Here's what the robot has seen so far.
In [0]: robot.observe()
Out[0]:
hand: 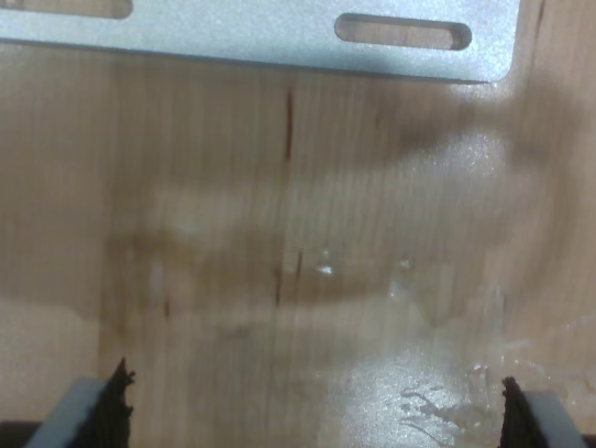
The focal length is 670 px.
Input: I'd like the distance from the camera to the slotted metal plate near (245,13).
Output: It's about 0.159 m away.
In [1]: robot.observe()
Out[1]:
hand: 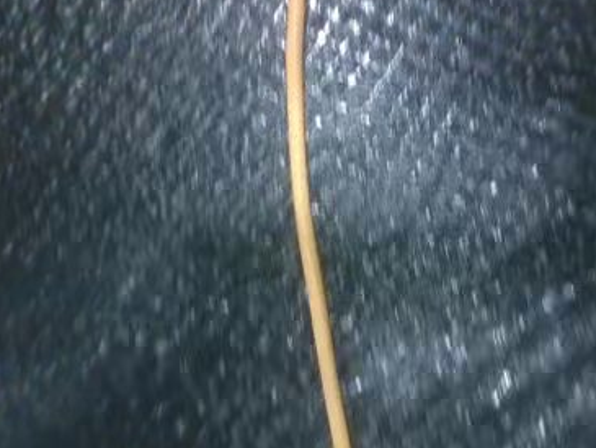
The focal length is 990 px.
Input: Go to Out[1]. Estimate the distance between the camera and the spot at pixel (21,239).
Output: Its depth is about 0.365 m.
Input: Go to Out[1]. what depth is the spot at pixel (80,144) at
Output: The depth is 0.368 m.
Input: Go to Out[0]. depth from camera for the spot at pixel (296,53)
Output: That's 0.161 m.
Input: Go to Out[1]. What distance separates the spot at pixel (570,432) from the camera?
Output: The depth is 0.342 m.
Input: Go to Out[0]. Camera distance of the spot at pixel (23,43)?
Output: 0.163 m, roughly.
